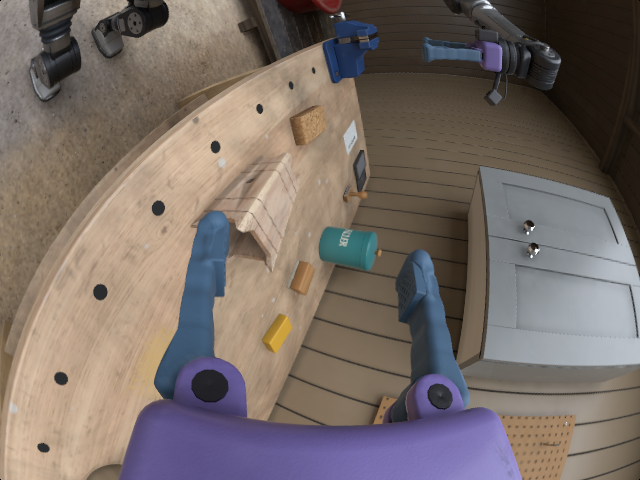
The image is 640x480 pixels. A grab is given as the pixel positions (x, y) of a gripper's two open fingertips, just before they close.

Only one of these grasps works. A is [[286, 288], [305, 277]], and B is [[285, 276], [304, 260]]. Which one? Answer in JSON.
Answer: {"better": "A", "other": "slips"}

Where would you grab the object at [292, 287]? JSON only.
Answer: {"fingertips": [[293, 295], [302, 259]]}

